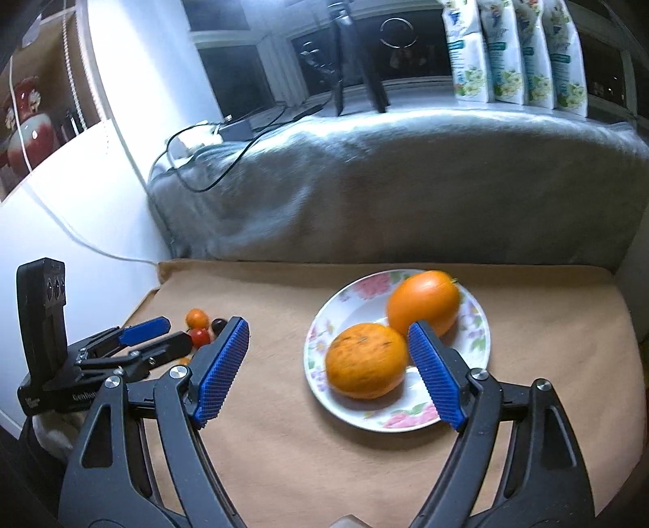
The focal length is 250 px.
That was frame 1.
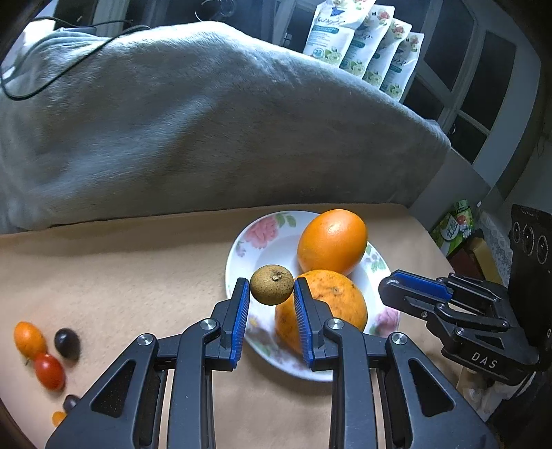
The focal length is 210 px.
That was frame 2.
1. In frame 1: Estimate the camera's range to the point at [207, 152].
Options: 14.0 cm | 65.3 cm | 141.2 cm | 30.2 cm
30.2 cm
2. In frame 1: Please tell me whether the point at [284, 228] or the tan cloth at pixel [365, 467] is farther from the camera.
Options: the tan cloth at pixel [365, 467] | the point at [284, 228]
the point at [284, 228]
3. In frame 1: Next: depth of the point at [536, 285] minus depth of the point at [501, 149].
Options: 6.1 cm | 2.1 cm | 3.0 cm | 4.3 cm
4.3 cm
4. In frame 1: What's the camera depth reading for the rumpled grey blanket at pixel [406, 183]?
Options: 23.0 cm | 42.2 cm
23.0 cm
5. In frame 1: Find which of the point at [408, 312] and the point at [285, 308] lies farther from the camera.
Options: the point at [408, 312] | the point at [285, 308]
the point at [285, 308]
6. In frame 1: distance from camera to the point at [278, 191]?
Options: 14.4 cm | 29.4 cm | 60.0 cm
29.4 cm
